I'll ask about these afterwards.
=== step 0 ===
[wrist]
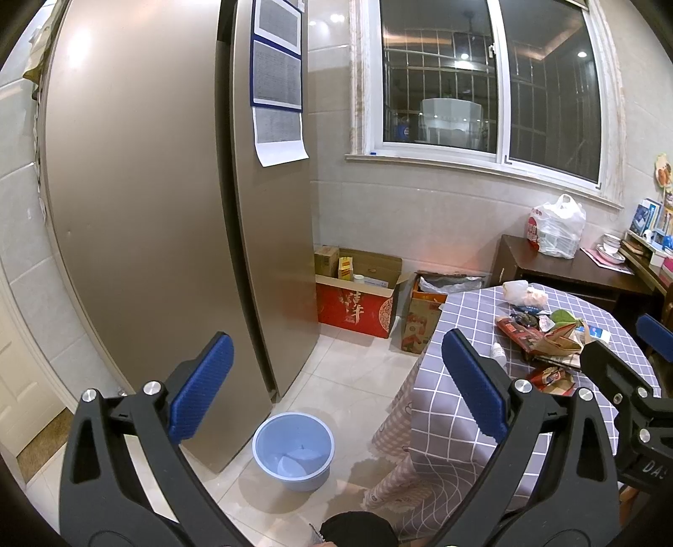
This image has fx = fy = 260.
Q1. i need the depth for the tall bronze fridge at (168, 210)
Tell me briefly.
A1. 42.4 centimeters.

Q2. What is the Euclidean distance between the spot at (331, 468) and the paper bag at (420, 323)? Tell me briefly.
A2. I'd say 77.6 centimeters.

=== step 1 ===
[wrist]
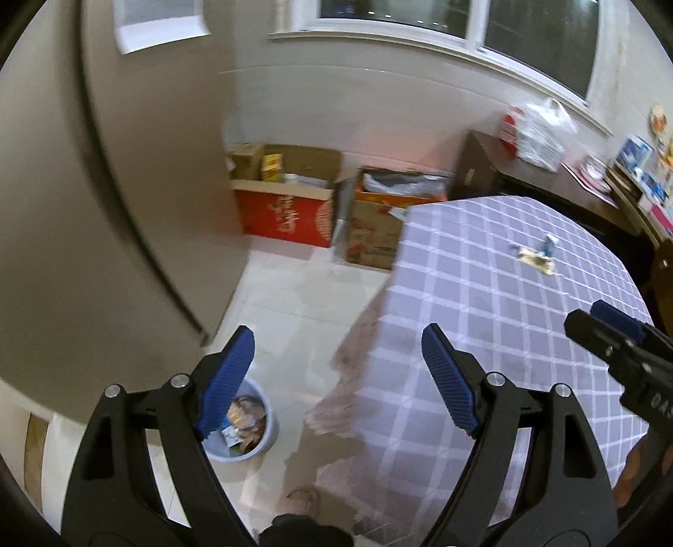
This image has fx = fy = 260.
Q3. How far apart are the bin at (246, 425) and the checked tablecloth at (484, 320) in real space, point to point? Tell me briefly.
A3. Best guess: 71.8 centimeters.

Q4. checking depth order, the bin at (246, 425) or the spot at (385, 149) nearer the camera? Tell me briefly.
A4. It looks like the bin at (246, 425) is nearer.

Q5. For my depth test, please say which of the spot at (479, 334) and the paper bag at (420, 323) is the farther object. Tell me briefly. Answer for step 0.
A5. The paper bag at (420, 323), by depth.

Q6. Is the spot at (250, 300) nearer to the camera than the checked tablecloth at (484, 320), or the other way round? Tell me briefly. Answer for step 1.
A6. The checked tablecloth at (484, 320), it seems.

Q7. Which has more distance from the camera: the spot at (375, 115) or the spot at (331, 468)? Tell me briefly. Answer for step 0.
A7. The farther one is the spot at (375, 115).

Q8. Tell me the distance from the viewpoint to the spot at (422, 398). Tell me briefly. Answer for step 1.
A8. Close to 16.2 centimeters.

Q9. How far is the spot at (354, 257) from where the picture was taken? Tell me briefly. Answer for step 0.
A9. I'd say 149.7 centimeters.

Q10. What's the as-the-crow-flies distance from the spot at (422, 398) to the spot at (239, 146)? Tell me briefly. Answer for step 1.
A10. The distance is about 119.0 centimeters.

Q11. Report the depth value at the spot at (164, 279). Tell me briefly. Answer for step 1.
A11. The spot at (164, 279) sits about 57.9 centimeters away.

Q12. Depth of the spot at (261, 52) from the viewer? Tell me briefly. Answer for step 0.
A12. Maybe 53.4 centimeters.

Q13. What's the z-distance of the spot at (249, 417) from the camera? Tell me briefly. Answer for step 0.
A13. The spot at (249, 417) sits about 80.2 centimeters away.

